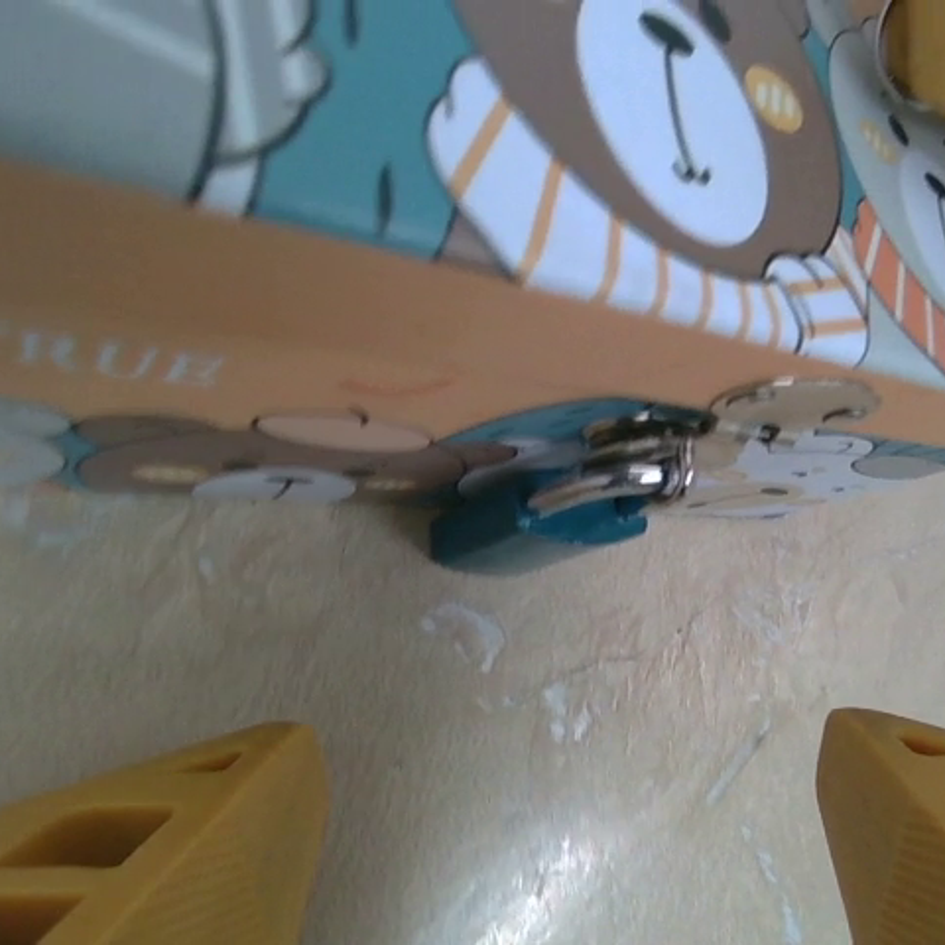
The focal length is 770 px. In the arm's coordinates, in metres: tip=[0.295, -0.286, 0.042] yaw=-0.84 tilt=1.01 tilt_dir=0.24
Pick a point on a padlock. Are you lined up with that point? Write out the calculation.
Padlock: pixel (522, 532)
Where the gripper would land if lowered straight down: (453, 762)
Error right in the image ≈ -0.005 m (as if seen from straight overhead; perspective puts the point's pixel right of the landing spot)
Error up in the image ≈ 0.029 m
Image right, in the arm's axes = (cos(yaw), sin(yaw)) = (cos(-0.84), sin(-0.84)) = (0.667, -0.745)
Image up, in the arm's axes = (-sin(yaw), cos(yaw)) = (0.745, 0.667)
Move = error right × image right + error up × image up = -0.005 × (0.667, -0.745) + 0.029 × (0.745, 0.667) = (0.018, 0.023) m
Goal = tip + move = (0.295, -0.286) + (0.018, 0.023) = (0.313, -0.263) m
Length of the move = √(0.018² + 0.023²) = 0.029 m
Lined up (within 0.02 m)? 0.029 ≥ 0.02, so no
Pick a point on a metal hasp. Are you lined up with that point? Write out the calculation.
Metal hasp: pixel (648, 465)
Where the gripper would land if lowered straight down: (453, 762)
Error right in the image ≈ 0.000 m
Error up in the image ≈ 0.033 m
Image right, in the arm's axes = (cos(yaw), sin(yaw)) = (cos(-0.84), sin(-0.84)) = (0.667, -0.745)
Image up, in the arm's axes = (-sin(yaw), cos(yaw)) = (0.745, 0.667)
Move = error right × image right + error up × image up = 0.000 × (0.667, -0.745) + 0.033 × (0.745, 0.667) = (0.025, 0.022) m
Goal = tip + move = (0.295, -0.286) + (0.025, 0.022) = (0.320, -0.264) m
Length of the move = √(0.025² + 0.022²) = 0.033 m
Lined up (within 0.02 m)? 0.033 ≥ 0.02, so no
